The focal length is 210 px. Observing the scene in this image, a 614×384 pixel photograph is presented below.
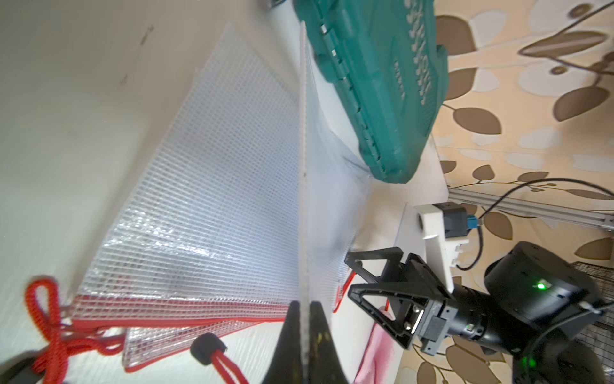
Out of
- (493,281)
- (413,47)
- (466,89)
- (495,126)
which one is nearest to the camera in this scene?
(413,47)

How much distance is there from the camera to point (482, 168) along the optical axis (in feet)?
1.99

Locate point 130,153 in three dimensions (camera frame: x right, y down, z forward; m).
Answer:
(-0.093, -0.018, 0.114)

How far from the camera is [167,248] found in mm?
134

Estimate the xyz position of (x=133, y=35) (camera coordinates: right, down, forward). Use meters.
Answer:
(-0.086, -0.072, 0.106)

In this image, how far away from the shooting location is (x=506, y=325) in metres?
0.25

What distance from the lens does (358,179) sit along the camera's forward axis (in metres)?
0.29

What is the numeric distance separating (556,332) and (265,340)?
306mm

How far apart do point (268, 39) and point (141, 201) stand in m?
0.13

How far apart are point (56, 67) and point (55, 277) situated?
9.0 centimetres

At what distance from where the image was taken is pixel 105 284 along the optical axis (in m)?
0.12

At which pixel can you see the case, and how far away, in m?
(374, 84), 0.188 m

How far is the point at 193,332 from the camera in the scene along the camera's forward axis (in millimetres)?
159

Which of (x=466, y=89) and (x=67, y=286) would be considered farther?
(x=466, y=89)

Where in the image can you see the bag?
(303, 199)

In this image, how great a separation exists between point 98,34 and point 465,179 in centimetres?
86.3

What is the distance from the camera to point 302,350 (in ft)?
0.22

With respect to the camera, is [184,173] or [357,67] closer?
[184,173]

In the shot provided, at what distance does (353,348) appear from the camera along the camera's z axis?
39.5 cm
